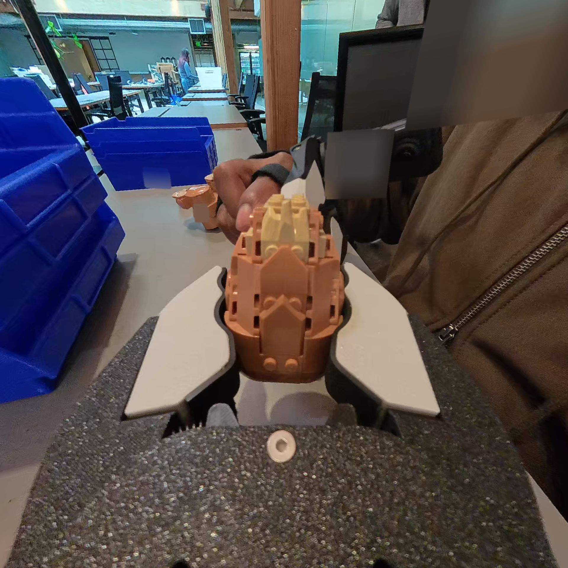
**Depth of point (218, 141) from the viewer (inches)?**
46.4 inches

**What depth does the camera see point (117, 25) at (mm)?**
4608 millimeters

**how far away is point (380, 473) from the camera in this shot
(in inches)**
1.8 inches

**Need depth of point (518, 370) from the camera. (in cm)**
16.3 centimeters

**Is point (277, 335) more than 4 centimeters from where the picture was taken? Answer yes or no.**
Yes

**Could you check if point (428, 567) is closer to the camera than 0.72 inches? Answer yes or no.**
No

